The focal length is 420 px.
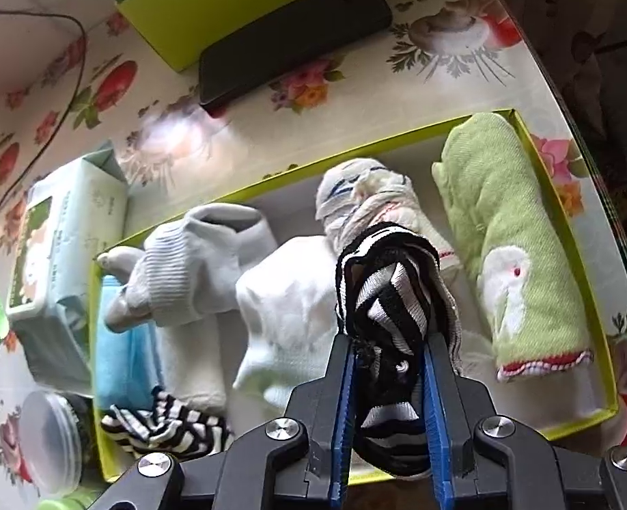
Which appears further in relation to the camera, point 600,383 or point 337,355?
point 600,383

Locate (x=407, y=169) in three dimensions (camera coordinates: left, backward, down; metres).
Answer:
(-0.050, -0.217, -0.046)

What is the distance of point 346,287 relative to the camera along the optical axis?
0.11 metres

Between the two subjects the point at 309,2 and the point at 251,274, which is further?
the point at 309,2

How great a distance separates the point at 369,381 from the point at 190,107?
0.966ft

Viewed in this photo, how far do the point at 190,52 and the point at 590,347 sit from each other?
0.37 metres

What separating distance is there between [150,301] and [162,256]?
0.02 meters

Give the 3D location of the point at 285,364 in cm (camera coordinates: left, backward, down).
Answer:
(1.3, -18.1, 4.8)

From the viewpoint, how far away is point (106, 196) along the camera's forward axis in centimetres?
29.3

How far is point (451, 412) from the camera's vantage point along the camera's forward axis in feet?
0.27

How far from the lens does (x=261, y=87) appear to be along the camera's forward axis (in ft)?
0.99

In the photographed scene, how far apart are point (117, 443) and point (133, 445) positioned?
0.074 feet

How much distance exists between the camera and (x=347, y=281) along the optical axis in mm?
114

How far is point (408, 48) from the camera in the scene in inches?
10.20

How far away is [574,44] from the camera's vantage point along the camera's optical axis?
0.29 m

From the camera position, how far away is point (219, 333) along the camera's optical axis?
0.771ft

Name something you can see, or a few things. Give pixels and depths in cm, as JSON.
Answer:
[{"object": "striped sock", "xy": [392, 313], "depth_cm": 10.7}, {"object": "blue cloth", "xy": [122, 354], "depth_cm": 23.6}, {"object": "rolled green towel", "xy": [511, 246], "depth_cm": 14.4}]

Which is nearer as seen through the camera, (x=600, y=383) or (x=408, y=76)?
(x=600, y=383)
